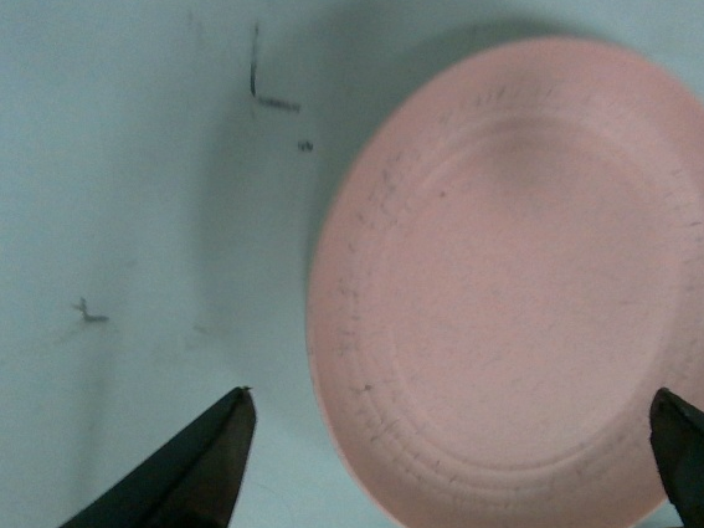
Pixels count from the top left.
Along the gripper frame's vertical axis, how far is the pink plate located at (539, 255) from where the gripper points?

down by 0.032 m

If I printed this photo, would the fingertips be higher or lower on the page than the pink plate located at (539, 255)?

lower

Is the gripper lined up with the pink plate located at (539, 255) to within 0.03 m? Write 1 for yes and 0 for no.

0

